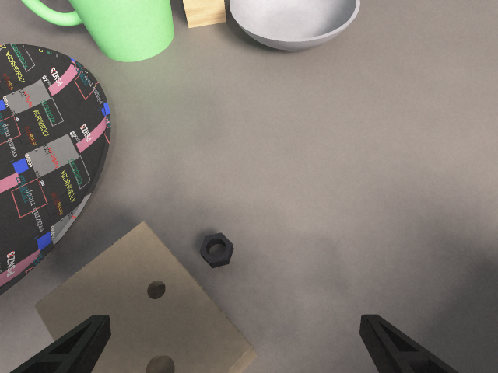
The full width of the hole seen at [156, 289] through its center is 7 millimeters.
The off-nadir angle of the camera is 31 degrees.
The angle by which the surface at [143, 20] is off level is 85 degrees.
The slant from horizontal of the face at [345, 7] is 53 degrees.
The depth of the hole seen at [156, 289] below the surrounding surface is 7 millimeters.
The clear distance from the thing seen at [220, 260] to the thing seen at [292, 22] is 147 millimeters.
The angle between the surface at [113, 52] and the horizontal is 83 degrees.
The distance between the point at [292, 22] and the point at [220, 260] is 217 millimeters.
